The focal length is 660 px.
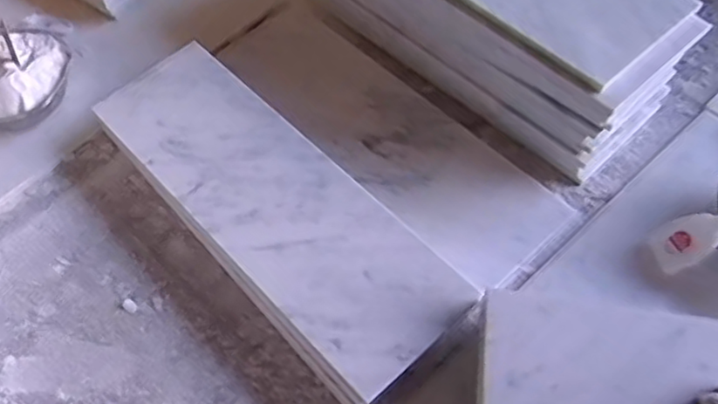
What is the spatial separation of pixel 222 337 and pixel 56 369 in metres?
0.17

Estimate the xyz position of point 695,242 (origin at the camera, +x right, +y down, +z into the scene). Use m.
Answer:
(0.317, 0.039, 0.663)

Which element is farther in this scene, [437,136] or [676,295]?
[437,136]

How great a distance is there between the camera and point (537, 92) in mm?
691

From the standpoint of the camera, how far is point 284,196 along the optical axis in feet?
2.24

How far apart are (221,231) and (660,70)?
1.471 ft

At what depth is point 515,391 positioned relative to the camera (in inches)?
21.60

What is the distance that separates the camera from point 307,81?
83.1cm

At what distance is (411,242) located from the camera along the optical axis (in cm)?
65.5

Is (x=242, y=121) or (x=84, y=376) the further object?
(x=242, y=121)

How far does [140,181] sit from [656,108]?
23.54 inches

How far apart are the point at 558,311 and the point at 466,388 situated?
107 millimetres

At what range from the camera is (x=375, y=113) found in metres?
0.80

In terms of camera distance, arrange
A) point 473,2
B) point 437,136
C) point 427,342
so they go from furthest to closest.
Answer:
point 437,136 > point 473,2 > point 427,342

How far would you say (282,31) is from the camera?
0.85 m

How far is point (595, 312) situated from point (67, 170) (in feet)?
1.94

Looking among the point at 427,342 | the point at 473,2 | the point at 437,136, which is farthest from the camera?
the point at 437,136

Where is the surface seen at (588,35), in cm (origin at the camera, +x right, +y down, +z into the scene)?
(20.9, -15.4, 64.0)

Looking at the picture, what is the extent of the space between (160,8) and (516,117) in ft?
1.59

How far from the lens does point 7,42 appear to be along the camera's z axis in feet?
2.51

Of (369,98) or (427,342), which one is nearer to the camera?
(427,342)

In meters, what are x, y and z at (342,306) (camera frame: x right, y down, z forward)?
(-0.018, 0.100, 0.621)

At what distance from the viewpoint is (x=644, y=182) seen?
75.7 cm
